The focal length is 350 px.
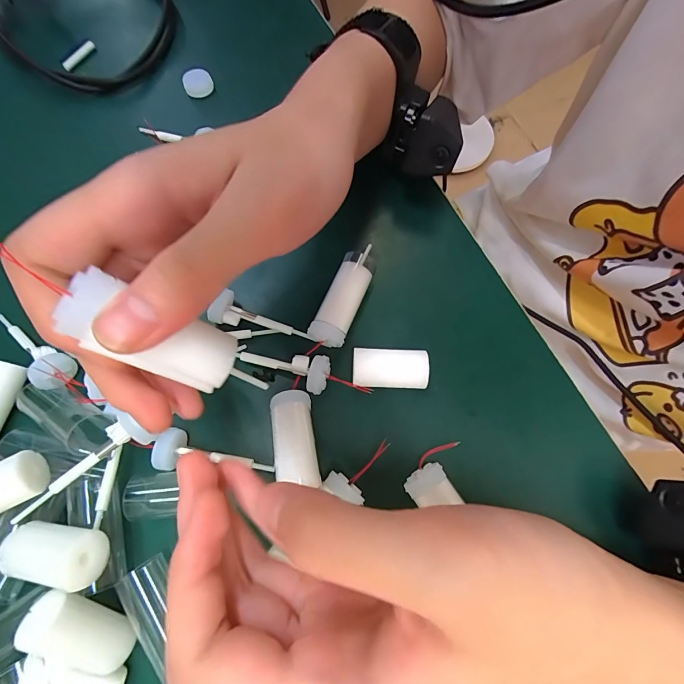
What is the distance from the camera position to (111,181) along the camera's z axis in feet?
0.33

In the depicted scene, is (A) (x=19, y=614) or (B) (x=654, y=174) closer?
(A) (x=19, y=614)

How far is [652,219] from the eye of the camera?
0.22 meters

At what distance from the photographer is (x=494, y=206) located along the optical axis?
39.6 cm

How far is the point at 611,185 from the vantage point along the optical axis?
233 millimetres

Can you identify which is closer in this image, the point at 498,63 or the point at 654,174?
the point at 654,174

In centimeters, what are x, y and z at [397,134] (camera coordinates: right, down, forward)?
(3.4, -12.7, 21.7)

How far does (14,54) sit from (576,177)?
0.41 metres

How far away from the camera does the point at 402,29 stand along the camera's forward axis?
190 mm

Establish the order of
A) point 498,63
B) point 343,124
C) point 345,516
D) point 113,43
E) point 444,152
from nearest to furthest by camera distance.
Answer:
point 345,516 → point 343,124 → point 444,152 → point 498,63 → point 113,43

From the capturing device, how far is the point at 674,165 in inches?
7.66

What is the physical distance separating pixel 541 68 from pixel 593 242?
133 mm

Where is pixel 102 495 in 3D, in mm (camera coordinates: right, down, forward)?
(-110, 71, 163)

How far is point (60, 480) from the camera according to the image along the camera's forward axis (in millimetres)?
159

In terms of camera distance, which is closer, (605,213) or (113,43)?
(605,213)

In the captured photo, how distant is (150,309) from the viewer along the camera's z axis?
0.09m

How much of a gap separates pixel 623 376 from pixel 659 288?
0.345 feet

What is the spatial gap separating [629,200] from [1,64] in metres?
0.46

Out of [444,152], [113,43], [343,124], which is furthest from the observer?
[113,43]

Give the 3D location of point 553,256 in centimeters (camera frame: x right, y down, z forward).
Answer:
(19.7, -8.0, 33.0)

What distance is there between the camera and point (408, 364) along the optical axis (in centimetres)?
18.9

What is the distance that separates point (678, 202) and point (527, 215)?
12.8 centimetres

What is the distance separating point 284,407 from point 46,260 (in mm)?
110
